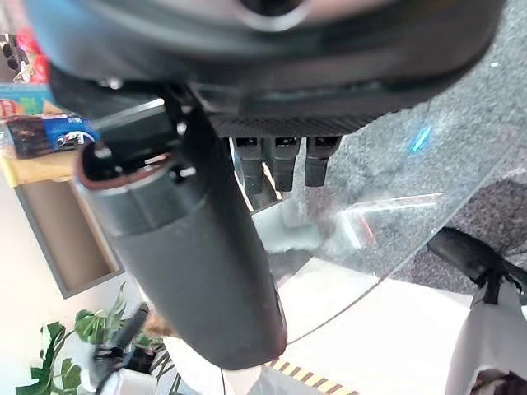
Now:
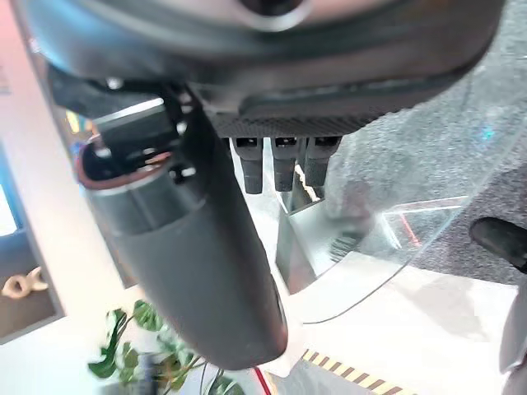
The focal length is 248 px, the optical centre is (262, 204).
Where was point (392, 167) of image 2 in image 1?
[353, 172]
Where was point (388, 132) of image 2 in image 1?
[352, 136]
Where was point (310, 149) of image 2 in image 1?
on the gripper
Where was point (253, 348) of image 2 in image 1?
on the gripper
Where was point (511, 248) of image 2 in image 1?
[466, 258]
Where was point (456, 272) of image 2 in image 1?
[412, 281]
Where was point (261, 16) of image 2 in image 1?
on the gripper
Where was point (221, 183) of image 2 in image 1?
on the gripper
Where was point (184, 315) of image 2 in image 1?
on the gripper
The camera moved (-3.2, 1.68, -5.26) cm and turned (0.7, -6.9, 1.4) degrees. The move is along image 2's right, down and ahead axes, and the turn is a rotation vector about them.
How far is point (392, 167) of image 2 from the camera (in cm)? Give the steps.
In image 1: (353, 172)
Lens distortion: small
Corrected for the turn = (353, 172) rotated by (-0.7, 6.9, -1.4) degrees = (388, 171)
Disparity in x = 388 - 392 = -4 px, too small to triangulate
Estimated depth ≈ 66.6 cm
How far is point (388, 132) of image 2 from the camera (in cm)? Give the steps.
In image 1: (352, 136)
Lens distortion: small
Corrected for the turn = (352, 136) rotated by (-0.7, 6.9, -1.4) degrees = (385, 133)
Disparity in x = 385 - 388 = -3 px, too small to triangulate
Estimated depth ≈ 65.3 cm
